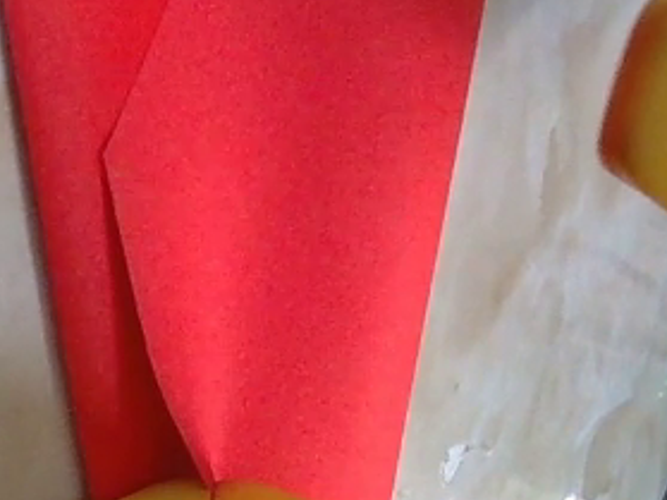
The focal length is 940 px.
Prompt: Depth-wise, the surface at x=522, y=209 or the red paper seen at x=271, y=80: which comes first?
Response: The red paper seen at x=271, y=80.

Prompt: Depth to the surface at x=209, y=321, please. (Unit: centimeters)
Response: Approx. 9.3 centimeters.

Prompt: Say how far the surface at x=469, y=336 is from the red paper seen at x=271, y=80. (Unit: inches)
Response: Approx. 3.0 inches.

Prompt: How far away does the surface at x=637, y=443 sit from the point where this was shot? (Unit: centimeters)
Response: Approx. 28.2 centimeters.

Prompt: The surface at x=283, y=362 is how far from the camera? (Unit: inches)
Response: Approx. 4.2 inches.

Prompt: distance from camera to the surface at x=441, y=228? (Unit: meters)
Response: Approx. 0.135 meters.

